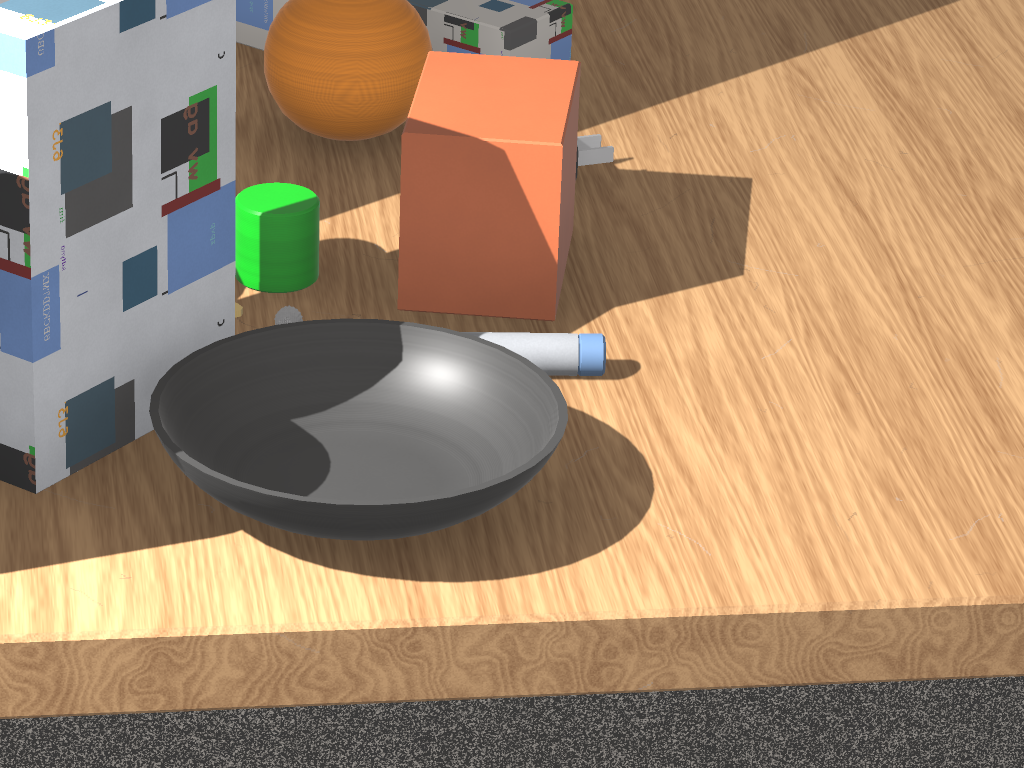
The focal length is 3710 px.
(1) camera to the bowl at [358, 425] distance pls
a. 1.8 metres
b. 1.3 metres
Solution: b.
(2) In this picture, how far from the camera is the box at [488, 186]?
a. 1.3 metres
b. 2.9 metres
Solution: a.
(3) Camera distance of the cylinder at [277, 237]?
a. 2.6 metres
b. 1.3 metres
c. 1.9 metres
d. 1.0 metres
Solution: b.
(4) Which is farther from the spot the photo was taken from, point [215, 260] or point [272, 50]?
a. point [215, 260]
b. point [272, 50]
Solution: b.
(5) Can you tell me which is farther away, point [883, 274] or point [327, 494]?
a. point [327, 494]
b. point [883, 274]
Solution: b.
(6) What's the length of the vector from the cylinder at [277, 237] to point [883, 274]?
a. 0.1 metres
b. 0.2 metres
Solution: b.
